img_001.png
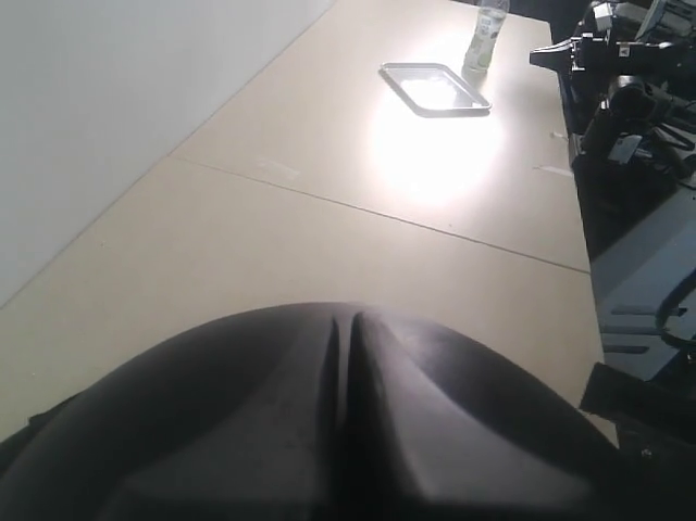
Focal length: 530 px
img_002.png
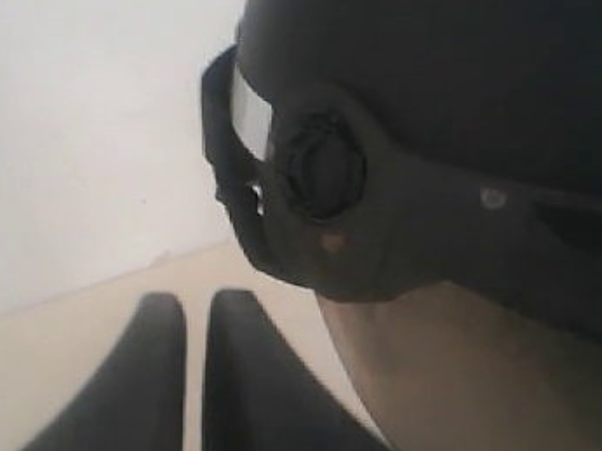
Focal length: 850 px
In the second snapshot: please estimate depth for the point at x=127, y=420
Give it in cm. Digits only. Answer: 8.0
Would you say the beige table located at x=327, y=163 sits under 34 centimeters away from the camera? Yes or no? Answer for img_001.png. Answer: No
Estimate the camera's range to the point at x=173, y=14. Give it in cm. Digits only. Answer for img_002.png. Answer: 72.2
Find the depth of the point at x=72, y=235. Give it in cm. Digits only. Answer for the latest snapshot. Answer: 77.3
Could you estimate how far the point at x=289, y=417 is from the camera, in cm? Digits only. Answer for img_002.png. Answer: 8.4
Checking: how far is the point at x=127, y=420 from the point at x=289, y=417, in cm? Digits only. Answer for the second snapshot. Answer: 1.5
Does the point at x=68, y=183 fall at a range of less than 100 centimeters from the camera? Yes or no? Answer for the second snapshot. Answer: Yes
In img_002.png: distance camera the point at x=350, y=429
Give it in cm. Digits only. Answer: 8.3
